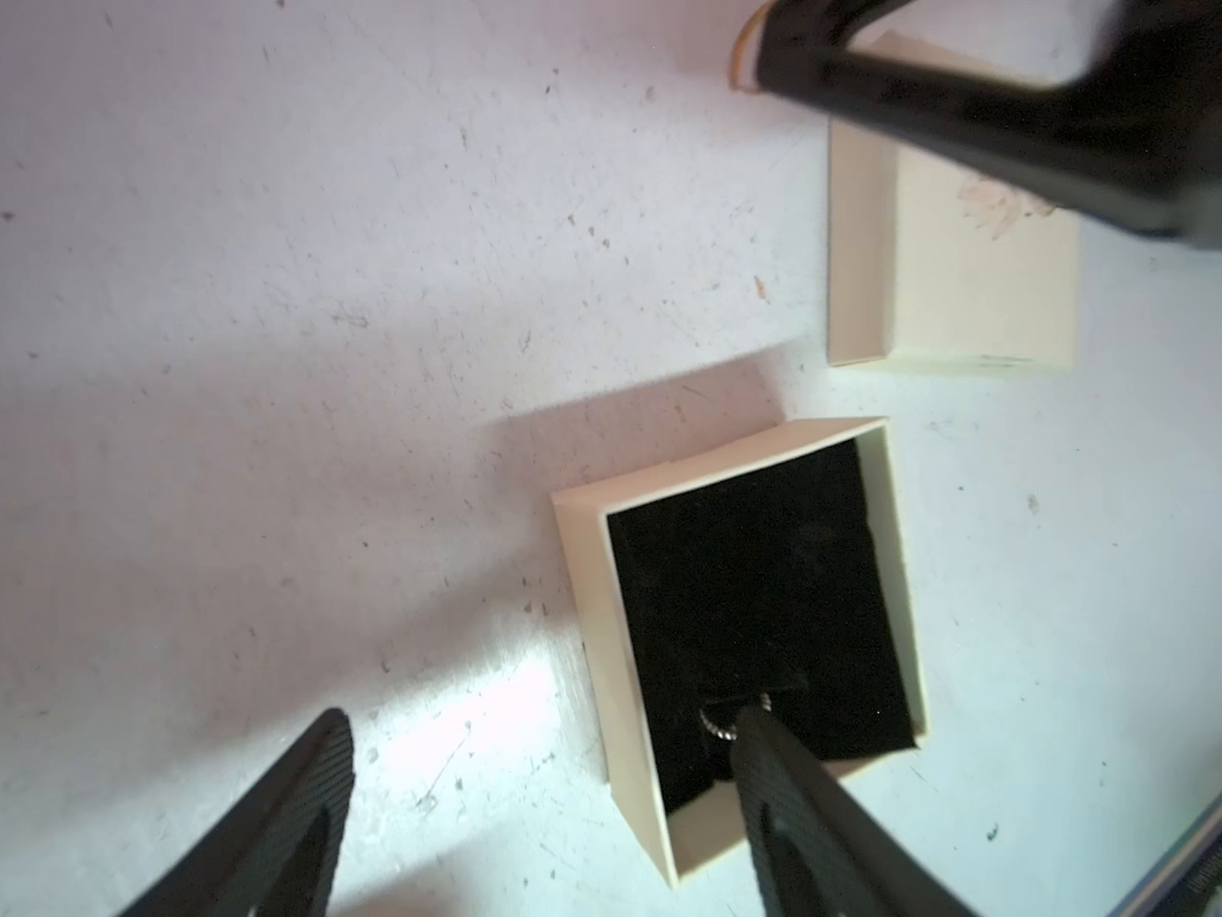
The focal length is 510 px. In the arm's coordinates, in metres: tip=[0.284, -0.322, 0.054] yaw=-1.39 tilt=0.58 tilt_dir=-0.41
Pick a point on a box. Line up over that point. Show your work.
Box: at (954, 256)
Spot straight below the gripper: (488, 661)
Gap right in the picture: about 0.135 m
Gap up in the picture: about 0.104 m
Picture right, in the arm's axes = (cos(yaw), sin(yaw)) = (cos(-1.39), sin(-1.39)) = (0.180, -0.984)
Picture up, in the arm's axes = (-sin(yaw), cos(yaw)) = (0.984, 0.180)
Move = gap right * picture right + gap up * picture up = 0.135 * (0.180, -0.984) + 0.104 * (0.984, 0.180) = (0.127, -0.114) m
New position = tip + move = (0.284, -0.322) + (0.127, -0.114) = (0.411, -0.436) m
Length of the move = sqrt(0.127^2 + (-0.114)^2) = 0.171 m
Lined up to begin with (within 0.02 m)? 0.171 >= 0.02, so no
